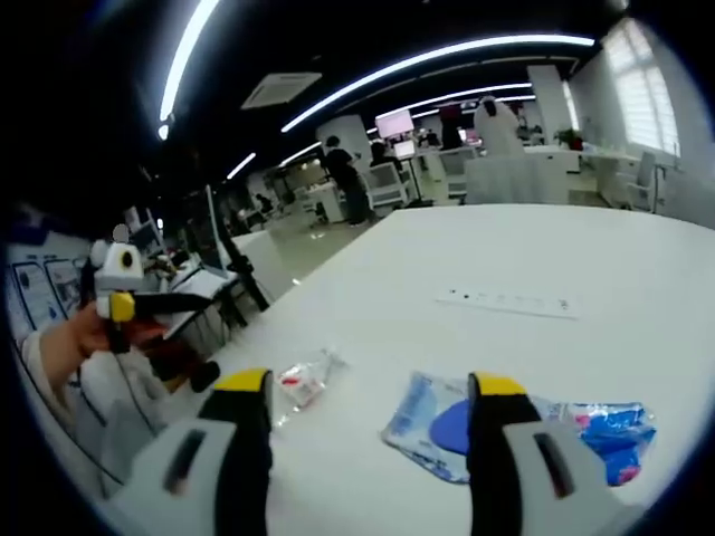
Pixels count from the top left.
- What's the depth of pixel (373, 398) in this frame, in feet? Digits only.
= 1
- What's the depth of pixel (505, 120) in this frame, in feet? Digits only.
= 5
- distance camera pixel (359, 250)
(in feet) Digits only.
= 3
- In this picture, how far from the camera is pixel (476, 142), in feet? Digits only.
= 8
